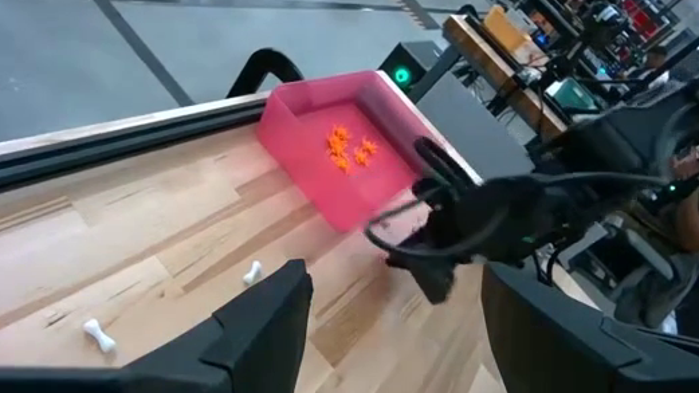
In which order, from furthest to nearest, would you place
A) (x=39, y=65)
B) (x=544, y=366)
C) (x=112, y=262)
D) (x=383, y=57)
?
(x=383, y=57) → (x=39, y=65) → (x=112, y=262) → (x=544, y=366)

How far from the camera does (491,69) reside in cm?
160.8

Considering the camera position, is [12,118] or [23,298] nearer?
[23,298]

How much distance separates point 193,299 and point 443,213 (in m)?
0.241

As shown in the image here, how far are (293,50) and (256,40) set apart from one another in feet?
0.810

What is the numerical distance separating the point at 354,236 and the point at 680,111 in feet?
1.154

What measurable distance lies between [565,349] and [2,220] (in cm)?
37.9

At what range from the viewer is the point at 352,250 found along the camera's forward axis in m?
0.515

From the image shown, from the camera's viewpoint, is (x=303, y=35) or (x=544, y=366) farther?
(x=303, y=35)

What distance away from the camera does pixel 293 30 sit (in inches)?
108.99

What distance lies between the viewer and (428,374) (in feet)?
1.523

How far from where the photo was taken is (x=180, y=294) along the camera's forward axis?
1.182 feet

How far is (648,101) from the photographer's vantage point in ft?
1.279

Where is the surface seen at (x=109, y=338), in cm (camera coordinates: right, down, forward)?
(-17.0, 10.1, 30.7)

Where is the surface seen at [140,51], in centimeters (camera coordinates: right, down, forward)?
(-86.9, -60.2, 183.6)

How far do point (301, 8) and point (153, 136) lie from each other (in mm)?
2885

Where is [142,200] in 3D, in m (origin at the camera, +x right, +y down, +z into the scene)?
(-0.185, 0.004, 0.394)

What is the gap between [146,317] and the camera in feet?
1.096

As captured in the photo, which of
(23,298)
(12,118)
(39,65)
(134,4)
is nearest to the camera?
(23,298)

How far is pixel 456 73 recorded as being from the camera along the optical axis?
5.803ft

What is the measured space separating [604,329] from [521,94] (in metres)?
1.670

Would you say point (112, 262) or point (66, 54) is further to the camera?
point (66, 54)

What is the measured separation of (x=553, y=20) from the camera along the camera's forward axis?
262.5 cm
